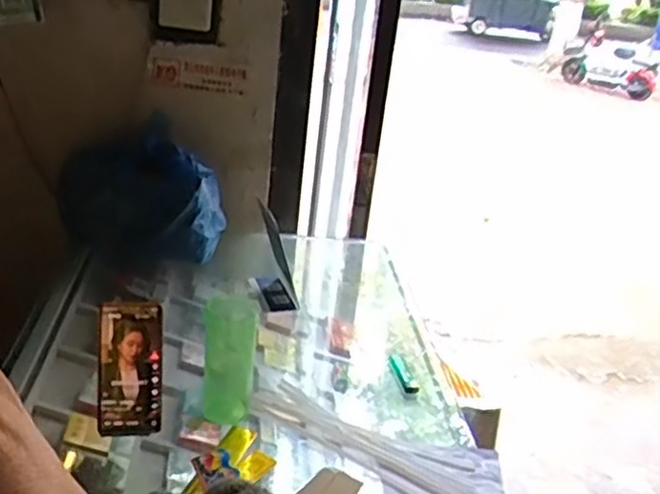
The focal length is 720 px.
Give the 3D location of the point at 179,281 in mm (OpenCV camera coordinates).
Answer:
(-280, 65, 1320)

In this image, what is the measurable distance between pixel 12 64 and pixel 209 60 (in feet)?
1.047

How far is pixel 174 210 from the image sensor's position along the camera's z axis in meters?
1.196

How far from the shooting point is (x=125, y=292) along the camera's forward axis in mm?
1172

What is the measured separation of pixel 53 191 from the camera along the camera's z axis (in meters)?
1.199

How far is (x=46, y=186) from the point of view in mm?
1197

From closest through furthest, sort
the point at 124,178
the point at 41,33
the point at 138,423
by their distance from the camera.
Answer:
the point at 138,423 → the point at 41,33 → the point at 124,178

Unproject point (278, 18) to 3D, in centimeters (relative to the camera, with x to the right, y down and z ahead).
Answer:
(-9.0, -39.8, 124.7)

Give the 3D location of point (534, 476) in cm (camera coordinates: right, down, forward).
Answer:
(62.8, 70.7, 224.5)

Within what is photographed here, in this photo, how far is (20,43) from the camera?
1.113 meters

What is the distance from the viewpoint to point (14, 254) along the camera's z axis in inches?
49.02

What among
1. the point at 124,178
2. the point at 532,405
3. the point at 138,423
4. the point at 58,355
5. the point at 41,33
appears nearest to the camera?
the point at 138,423

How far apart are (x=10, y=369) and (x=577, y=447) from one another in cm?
203.8

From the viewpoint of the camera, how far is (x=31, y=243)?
4.045 feet

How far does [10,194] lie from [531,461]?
1.859 metres

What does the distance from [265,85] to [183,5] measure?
0.666 feet

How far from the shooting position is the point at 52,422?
872 mm

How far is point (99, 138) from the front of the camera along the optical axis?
122.7 centimetres

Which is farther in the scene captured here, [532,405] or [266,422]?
[532,405]

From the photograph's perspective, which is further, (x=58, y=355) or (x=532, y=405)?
(x=532, y=405)

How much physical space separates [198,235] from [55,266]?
10.17 inches

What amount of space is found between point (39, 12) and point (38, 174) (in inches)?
10.34

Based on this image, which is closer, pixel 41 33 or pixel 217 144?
pixel 41 33
